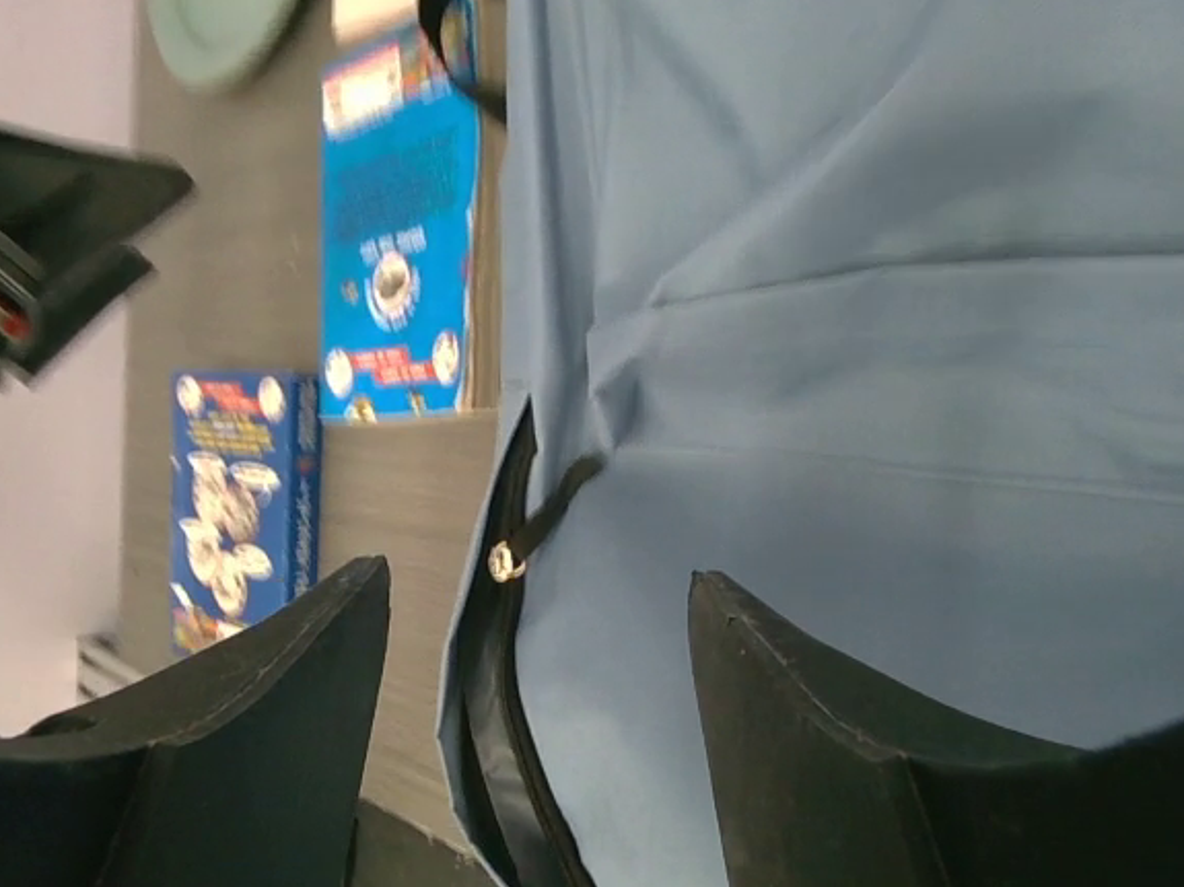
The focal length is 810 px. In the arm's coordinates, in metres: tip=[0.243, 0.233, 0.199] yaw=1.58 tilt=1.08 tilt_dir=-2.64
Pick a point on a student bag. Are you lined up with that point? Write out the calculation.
Student bag: at (878, 299)
Spot straight below the gripper: (846, 547)
Error right in the picture ≈ 0.018 m
Error up in the picture ≈ 0.074 m
Picture right, in the arm's axes = (cos(yaw), sin(yaw)) = (cos(1.58), sin(1.58)) = (-0.009, 1.000)
Picture up, in the arm's axes = (-sin(yaw), cos(yaw)) = (-1.000, -0.009)
Move = error right · picture right + error up · picture up = 0.018 · (-0.009, 1.000) + 0.074 · (-1.000, -0.009) = (-0.074, 0.017) m
New position = tip + move = (0.243, 0.233) + (-0.074, 0.017) = (0.169, 0.250) m
Length of the move = √((-0.074)² + 0.017²) = 0.076 m
Lined up (within 0.02 m)? 0.076 ≥ 0.02, so no
